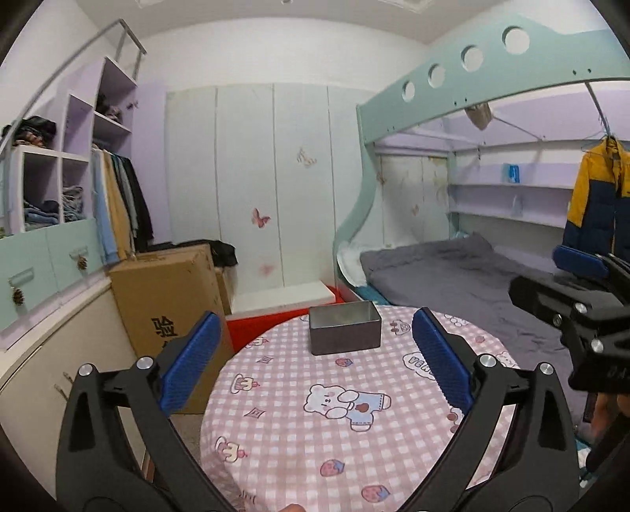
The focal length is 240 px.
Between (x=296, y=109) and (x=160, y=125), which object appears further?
(x=296, y=109)

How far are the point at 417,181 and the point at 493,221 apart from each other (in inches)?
28.14

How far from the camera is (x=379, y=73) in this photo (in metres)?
1.636

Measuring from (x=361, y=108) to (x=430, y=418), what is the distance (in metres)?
1.772

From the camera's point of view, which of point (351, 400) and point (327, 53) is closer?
point (351, 400)

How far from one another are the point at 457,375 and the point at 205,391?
3.930 feet

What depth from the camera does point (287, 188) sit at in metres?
1.582

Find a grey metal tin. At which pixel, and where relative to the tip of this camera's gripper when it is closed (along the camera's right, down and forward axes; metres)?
[344,333], offset (0.053, 0.137, 0.311)

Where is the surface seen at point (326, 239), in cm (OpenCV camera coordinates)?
(6.6, -2.8, 171.7)

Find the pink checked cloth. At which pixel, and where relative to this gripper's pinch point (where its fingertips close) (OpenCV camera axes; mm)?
(315, 440), offset (-1, 229, 116)

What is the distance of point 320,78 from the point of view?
1.522 metres

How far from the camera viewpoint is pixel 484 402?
4.6cm

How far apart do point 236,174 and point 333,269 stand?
95.1cm

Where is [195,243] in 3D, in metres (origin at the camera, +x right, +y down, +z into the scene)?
(-0.710, 0.004, 1.312)

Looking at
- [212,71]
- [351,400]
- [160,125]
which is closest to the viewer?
[351,400]

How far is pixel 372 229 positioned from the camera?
5.873 ft

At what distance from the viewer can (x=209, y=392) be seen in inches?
35.53

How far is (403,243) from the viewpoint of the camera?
1883 millimetres

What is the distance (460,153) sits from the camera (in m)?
1.786
